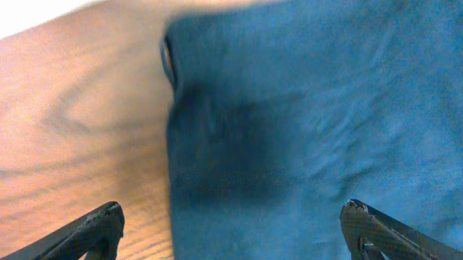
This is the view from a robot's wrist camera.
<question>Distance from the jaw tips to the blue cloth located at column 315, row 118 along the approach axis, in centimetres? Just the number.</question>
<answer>10.3</answer>
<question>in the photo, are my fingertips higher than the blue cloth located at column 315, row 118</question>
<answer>no</answer>
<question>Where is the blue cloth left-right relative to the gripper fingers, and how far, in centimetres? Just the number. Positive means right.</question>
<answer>6.7</answer>
